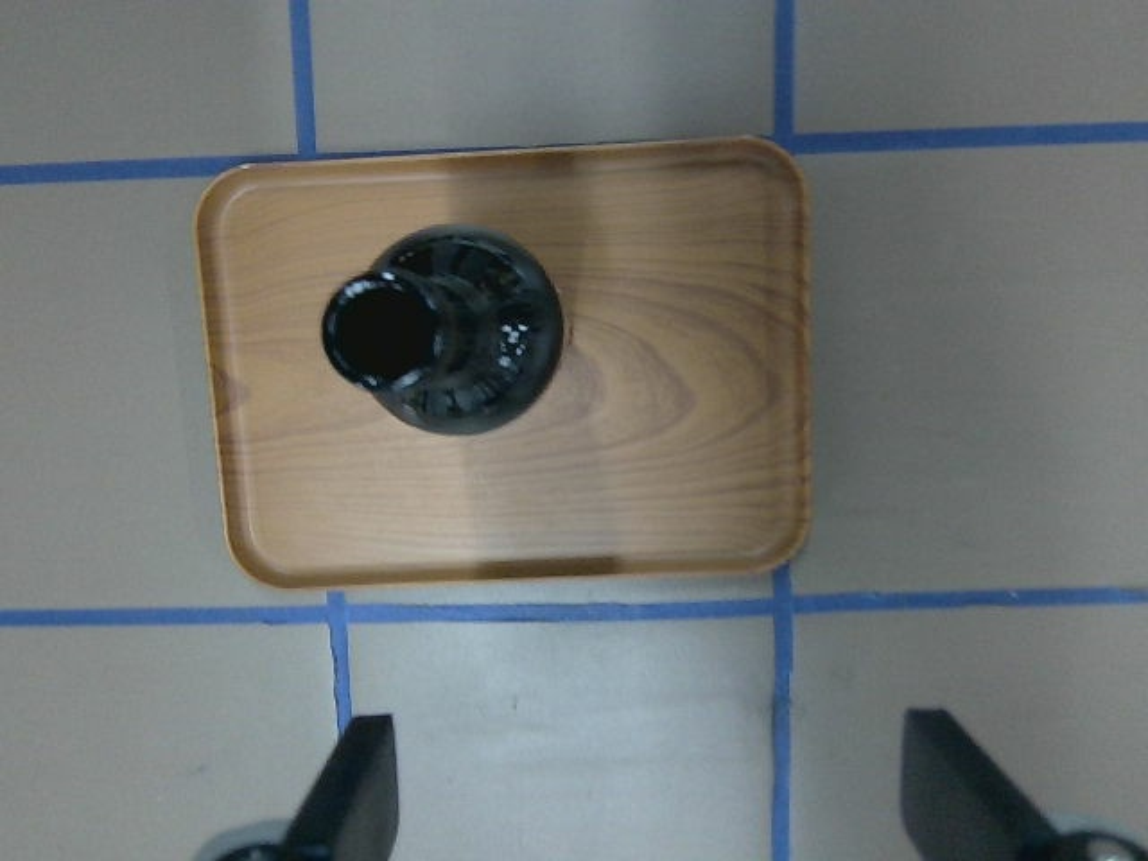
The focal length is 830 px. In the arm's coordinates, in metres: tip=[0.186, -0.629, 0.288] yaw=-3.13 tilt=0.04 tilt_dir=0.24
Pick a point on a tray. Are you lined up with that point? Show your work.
Tray: pixel (659, 458)
Going straight down, the gripper lands at: (621, 481)
Gap right in the picture ≈ 0.020 m
Gap up in the picture ≈ 0.012 m
Picture right, in the arm's axes = (cos(yaw), sin(yaw)) = (cos(-3.13), sin(-3.13)) = (-1.000, -0.012)
Picture up, in the arm's axes = (-sin(yaw), cos(yaw)) = (0.012, -1.000)
Move = gap right × picture right + gap up × picture up = 0.020 × (-1.000, -0.012) + 0.012 × (0.012, -1.000) = (-0.020, -0.012) m
Goal = tip + move = (0.186, -0.629) + (-0.020, -0.012) = (0.166, -0.641) m
Length of the move = √((-0.020)² + (-0.012)²) = 0.023 m
Lined up (within 0.02 m)? 0.023 ≥ 0.02, so no
